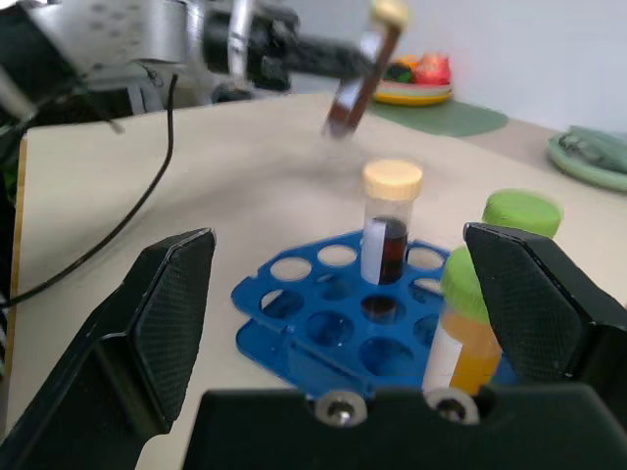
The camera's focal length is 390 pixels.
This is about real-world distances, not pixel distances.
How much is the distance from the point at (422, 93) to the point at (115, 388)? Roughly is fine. 78 cm
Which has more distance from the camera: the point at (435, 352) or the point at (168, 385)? The point at (435, 352)
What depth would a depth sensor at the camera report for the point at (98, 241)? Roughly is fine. 36 cm
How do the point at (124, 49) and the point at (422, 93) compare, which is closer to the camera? The point at (124, 49)
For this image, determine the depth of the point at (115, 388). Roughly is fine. 6 cm
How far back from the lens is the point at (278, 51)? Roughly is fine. 29 cm
